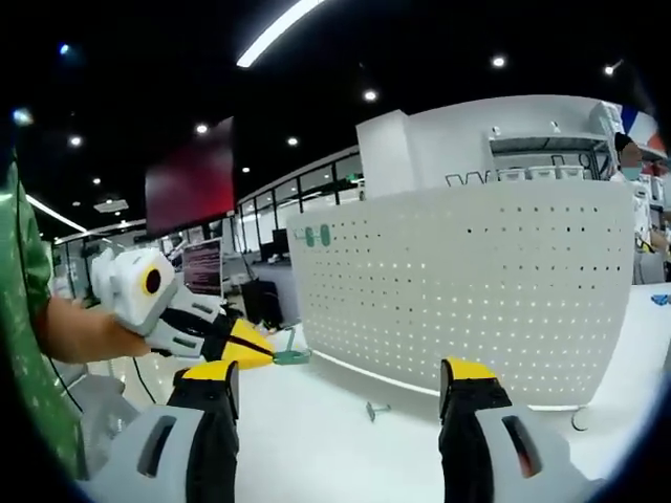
the spot at pixel (457, 140) camera range:
2.15 m.
the spot at pixel (363, 86) depth:
2.38 m.
the white table at (315, 419) depth (from camera):
0.33 m.
the spot at pixel (250, 205) z-depth:
5.45 m.
range the spot at pixel (457, 140) to the spot at pixel (367, 122):
1.24 m.
the white table at (315, 419)–the spot at pixel (337, 175) distance:
4.19 m.
the spot at pixel (424, 153) camera distance:
2.48 m.
the spot at pixel (367, 122) distance from lens:
2.62 m.
